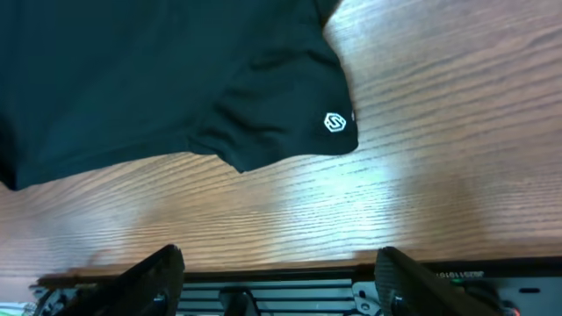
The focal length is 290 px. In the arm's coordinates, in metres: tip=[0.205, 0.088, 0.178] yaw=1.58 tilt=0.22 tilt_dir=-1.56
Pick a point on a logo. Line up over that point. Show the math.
Logo: pixel (335, 122)
Where the gripper would land: (323, 116)
Offset right in the image: about 0.010 m
Offset up in the image: about -0.003 m
Image right, in the arm's axes = (cos(yaw), sin(yaw)) = (cos(1.58), sin(1.58)) = (-0.009, 1.000)
Image up, in the arm's axes = (-sin(yaw), cos(yaw)) = (-1.000, -0.009)
Move = offset right * image right + offset up * image up = 0.010 * (-0.009, 1.000) + (-0.003) * (-1.000, -0.009) = (0.003, 0.010) m
New position = tip + move = (0.205, 0.088) + (0.003, 0.010) = (0.208, 0.098) m
Length of the move = sqrt(0.003^2 + 0.010^2) = 0.010 m
Lined up before the move (within 0.02 m)? 0.010 < 0.02, so yes
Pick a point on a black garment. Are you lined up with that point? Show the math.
Black garment: pixel (141, 78)
Where the gripper would land: (323, 116)
Offset right in the image: about -0.188 m
Offset up in the image: about 0.023 m
Image right, in the arm's axes = (cos(yaw), sin(yaw)) = (cos(1.58), sin(1.58)) = (-0.009, 1.000)
Image up, in the arm's axes = (-sin(yaw), cos(yaw)) = (-1.000, -0.009)
Move = offset right * image right + offset up * image up = -0.188 * (-0.009, 1.000) + 0.023 * (-1.000, -0.009) = (-0.021, -0.188) m
New position = tip + move = (0.205, 0.088) + (-0.021, -0.188) = (0.184, -0.100) m
Length of the move = sqrt((-0.021)^2 + (-0.188)^2) = 0.189 m
Lined up (within 0.02 m)? 0.189 >= 0.02, so no
